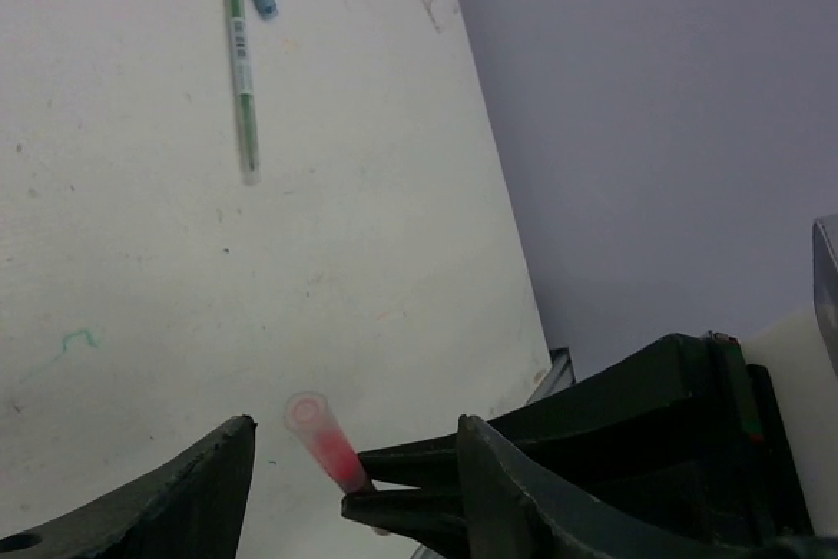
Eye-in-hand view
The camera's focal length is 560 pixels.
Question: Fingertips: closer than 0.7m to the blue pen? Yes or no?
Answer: yes

